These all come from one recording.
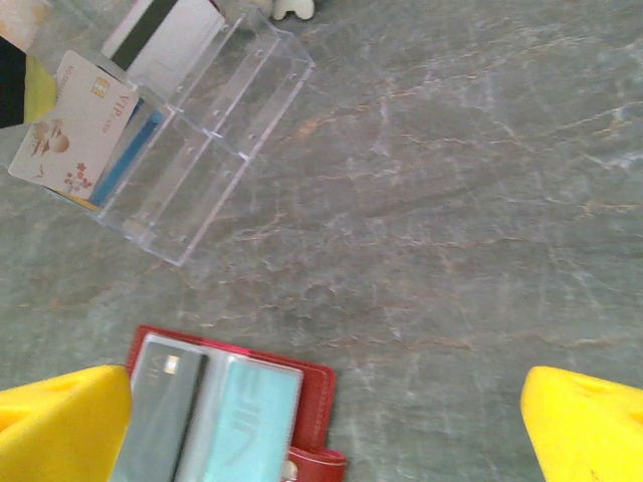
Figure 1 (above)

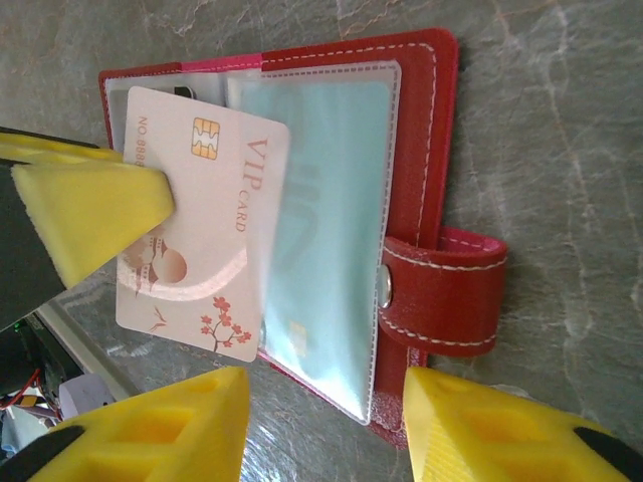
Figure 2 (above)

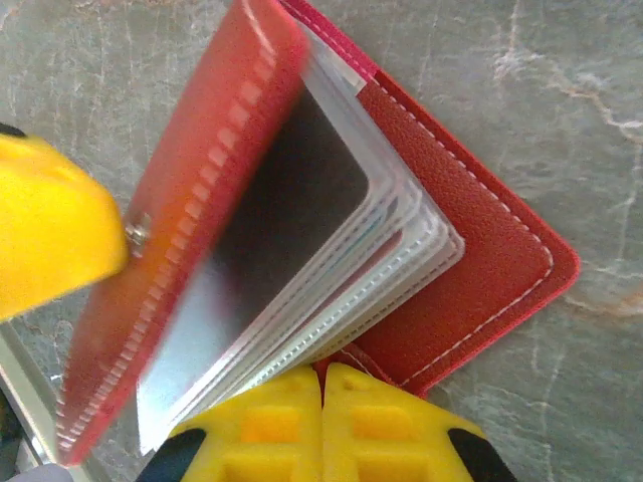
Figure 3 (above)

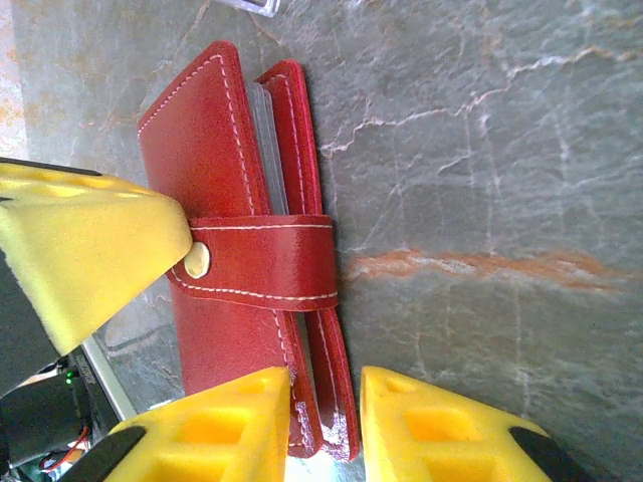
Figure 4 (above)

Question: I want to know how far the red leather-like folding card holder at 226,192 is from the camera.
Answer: about 10.1 centimeters

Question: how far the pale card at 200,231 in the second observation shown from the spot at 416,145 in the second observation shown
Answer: about 7.8 centimeters

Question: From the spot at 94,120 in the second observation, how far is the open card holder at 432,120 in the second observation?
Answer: about 19.1 centimeters

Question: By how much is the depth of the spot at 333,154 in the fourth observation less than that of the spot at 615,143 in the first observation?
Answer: 11.3 centimeters

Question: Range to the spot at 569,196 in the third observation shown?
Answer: about 7.2 centimeters

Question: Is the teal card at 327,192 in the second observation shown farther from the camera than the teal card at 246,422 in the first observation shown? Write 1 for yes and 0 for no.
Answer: 0

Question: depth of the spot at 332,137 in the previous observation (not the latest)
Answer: about 6.6 centimeters

